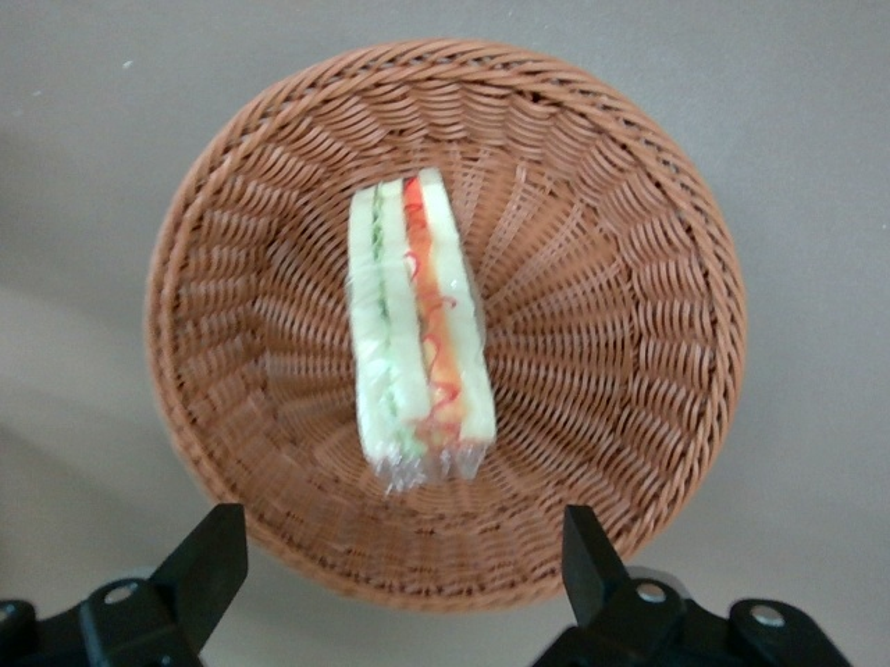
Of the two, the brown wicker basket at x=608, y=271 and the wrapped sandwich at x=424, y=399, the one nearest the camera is the wrapped sandwich.
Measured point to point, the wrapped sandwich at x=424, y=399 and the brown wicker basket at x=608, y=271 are 14.3 centimeters apart.
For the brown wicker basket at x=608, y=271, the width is 28.8 centimeters.
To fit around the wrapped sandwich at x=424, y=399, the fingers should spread 5.1 centimeters.
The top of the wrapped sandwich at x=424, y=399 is 13.3 centimeters above the table.
